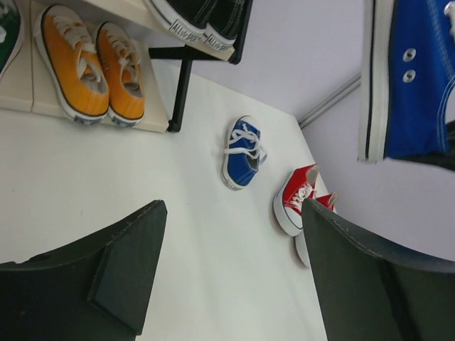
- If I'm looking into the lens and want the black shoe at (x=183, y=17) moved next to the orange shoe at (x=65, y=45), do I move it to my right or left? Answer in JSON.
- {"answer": "right"}
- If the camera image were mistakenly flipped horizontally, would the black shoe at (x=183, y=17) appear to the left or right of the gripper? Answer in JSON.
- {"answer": "right"}
